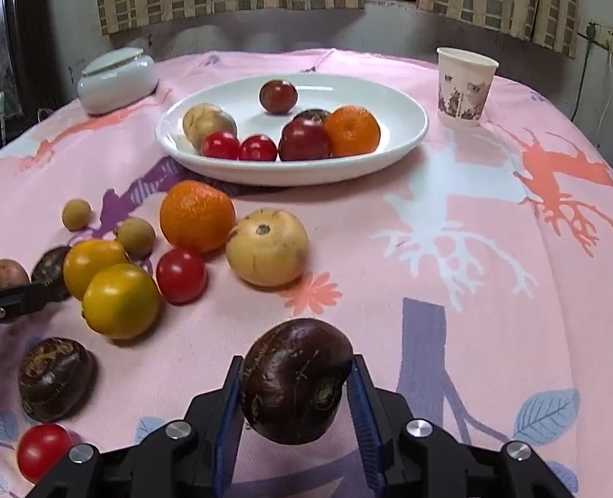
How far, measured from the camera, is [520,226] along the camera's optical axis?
8.39 inches

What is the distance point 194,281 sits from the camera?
17.4 cm

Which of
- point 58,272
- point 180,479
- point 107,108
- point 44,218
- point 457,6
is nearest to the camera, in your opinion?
point 180,479

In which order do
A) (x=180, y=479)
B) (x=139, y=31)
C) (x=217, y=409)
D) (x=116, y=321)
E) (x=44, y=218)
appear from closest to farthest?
(x=180, y=479)
(x=217, y=409)
(x=116, y=321)
(x=44, y=218)
(x=139, y=31)

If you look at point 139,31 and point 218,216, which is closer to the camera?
point 218,216

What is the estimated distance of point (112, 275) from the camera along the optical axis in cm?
14.8

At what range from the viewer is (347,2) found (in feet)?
2.566

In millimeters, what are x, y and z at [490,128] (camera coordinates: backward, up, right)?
(-341, 147, 216)

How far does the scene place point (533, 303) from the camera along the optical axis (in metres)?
0.167

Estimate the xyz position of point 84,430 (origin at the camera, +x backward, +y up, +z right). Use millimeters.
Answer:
(-121, -86, -109)

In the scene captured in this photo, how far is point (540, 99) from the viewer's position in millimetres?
440

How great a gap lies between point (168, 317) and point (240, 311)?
4.1cm

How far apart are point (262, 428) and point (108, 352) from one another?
4.48 inches

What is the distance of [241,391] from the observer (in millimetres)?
93

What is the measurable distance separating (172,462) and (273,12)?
1.158m

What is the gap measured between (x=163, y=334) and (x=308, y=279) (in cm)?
8.5

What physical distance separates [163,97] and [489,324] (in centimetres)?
49.0

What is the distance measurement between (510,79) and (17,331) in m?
1.225

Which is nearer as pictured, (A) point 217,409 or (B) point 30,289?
(A) point 217,409

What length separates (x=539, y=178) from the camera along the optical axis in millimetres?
256

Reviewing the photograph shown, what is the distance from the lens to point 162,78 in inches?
20.39

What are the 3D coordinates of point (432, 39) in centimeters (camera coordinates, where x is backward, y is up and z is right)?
(-83.5, 64.0, 37.9)

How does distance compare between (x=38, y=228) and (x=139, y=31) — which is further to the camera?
(x=139, y=31)
